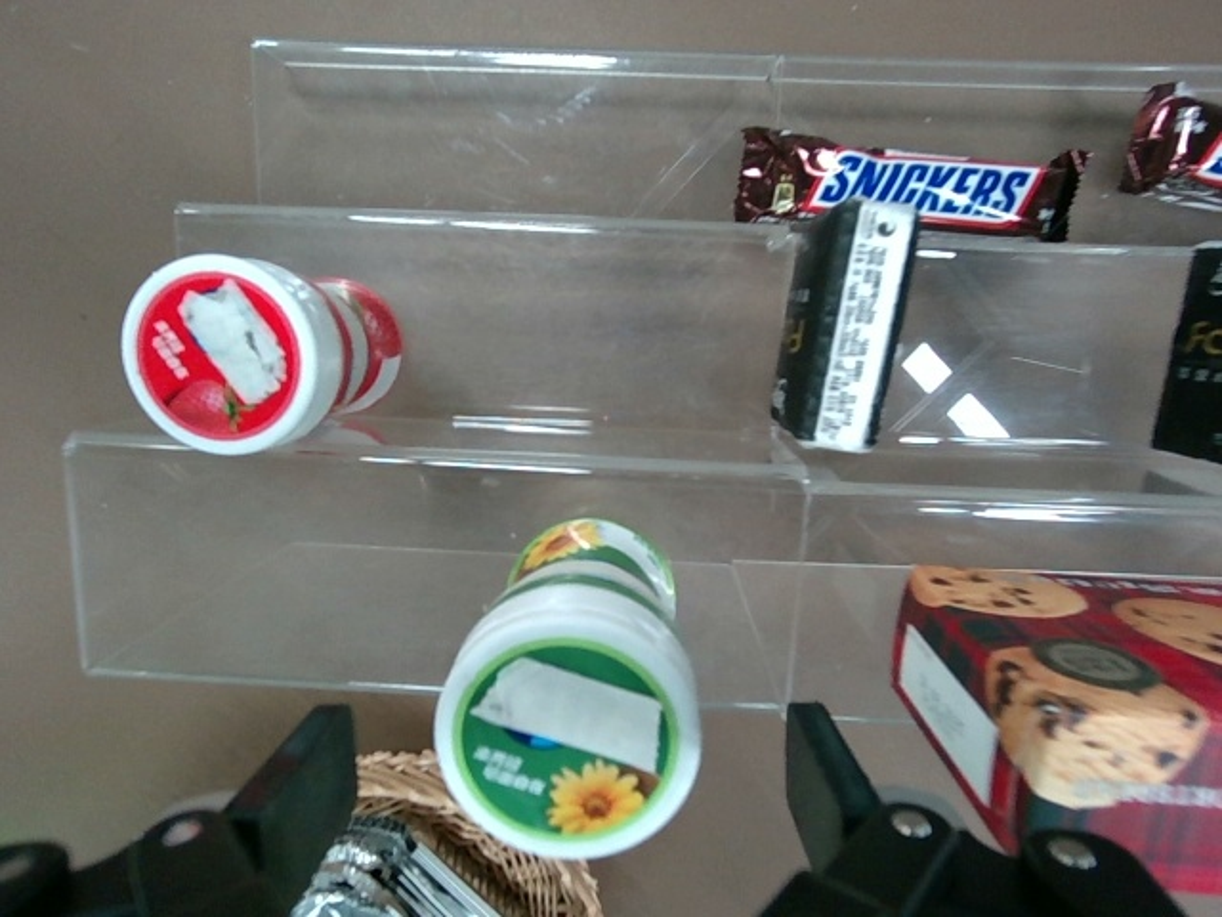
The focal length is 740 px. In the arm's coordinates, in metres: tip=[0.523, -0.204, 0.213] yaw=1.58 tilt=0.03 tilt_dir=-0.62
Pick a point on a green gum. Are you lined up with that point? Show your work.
Green gum: pixel (569, 717)
Going straight down, the gripper lands at: (573, 712)
Gap right in the picture: about 0.000 m
Gap up in the picture: about 0.003 m
Picture right, in the arm's axes = (cos(yaw), sin(yaw)) = (cos(1.58), sin(1.58)) = (-0.009, 1.000)
Picture up, in the arm's axes = (-sin(yaw), cos(yaw)) = (-1.000, -0.009)
Move = gap right * picture right + gap up * picture up = 0.000 * (-0.009, 1.000) + 0.003 * (-1.000, -0.009) = (-0.003, 0.000) m
Target = tip + move = (0.523, -0.204) + (-0.003, 0.000) = (0.520, -0.204) m
Length of the move = sqrt((-0.003)^2 + 0.000^2) = 0.003 m
Lined up (within 0.02 m)? 0.003 < 0.02, so yes
